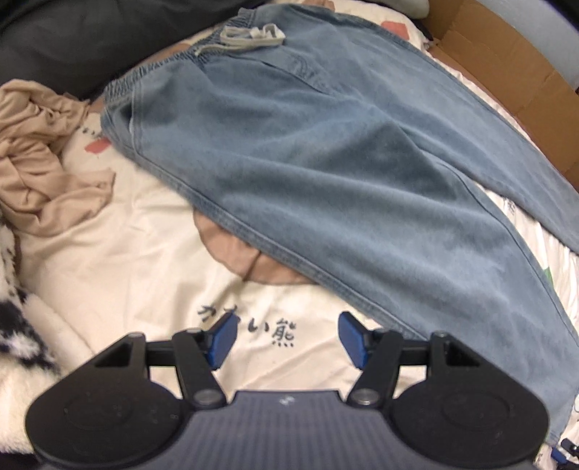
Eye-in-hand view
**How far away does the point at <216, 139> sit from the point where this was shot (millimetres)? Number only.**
255

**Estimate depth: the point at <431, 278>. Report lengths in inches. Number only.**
8.5

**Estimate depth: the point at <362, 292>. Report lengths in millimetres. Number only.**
214

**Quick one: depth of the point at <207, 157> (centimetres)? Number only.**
21.0

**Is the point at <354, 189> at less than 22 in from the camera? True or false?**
true

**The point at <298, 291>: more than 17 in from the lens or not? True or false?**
false

